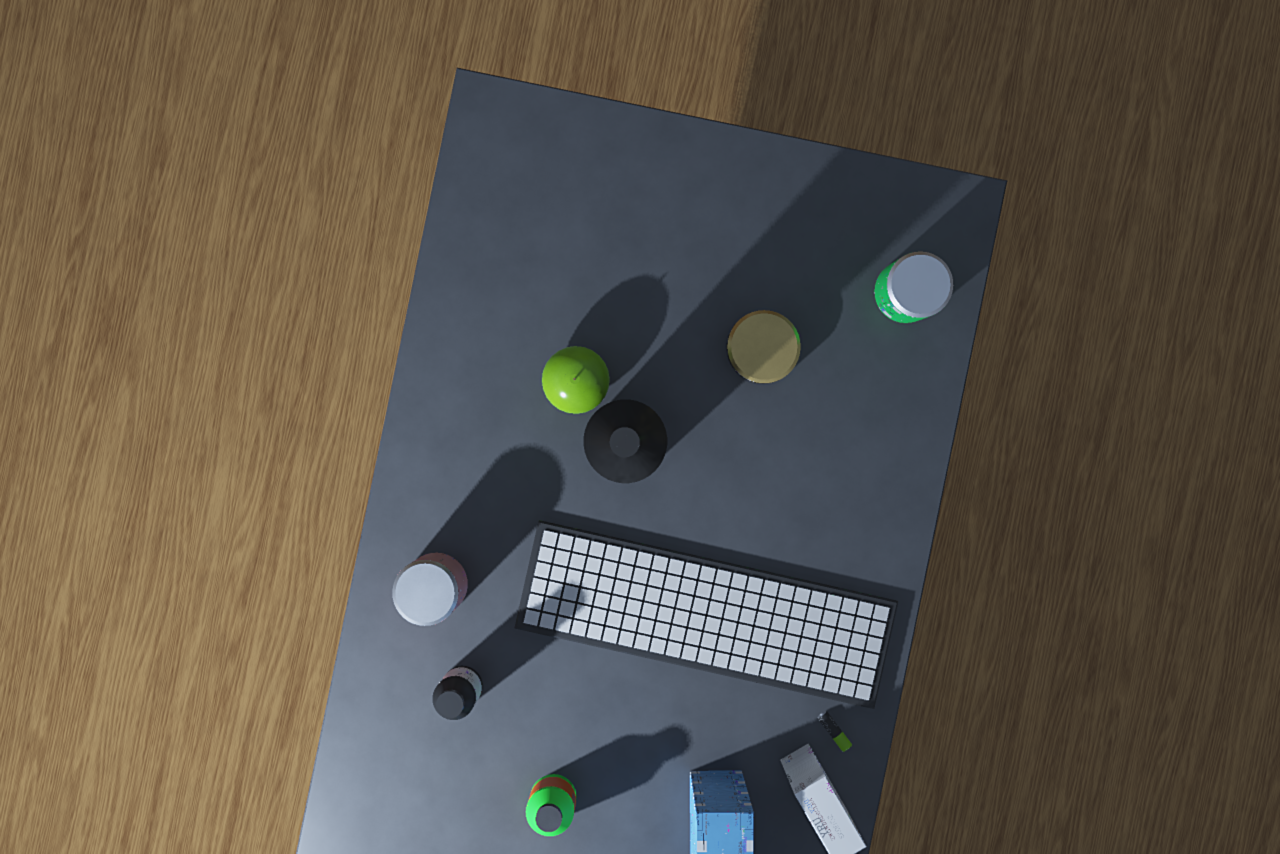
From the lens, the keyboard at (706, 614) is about 1.99 meters away.
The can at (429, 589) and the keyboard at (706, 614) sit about 0.33 meters from each other.
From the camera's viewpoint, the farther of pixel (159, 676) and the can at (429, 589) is pixel (159, 676).
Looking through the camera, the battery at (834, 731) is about 1.99 meters away.
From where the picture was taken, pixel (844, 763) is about 2.00 meters away.
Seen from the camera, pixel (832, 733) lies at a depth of 1.99 meters.
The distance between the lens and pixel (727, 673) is 1.99 meters.
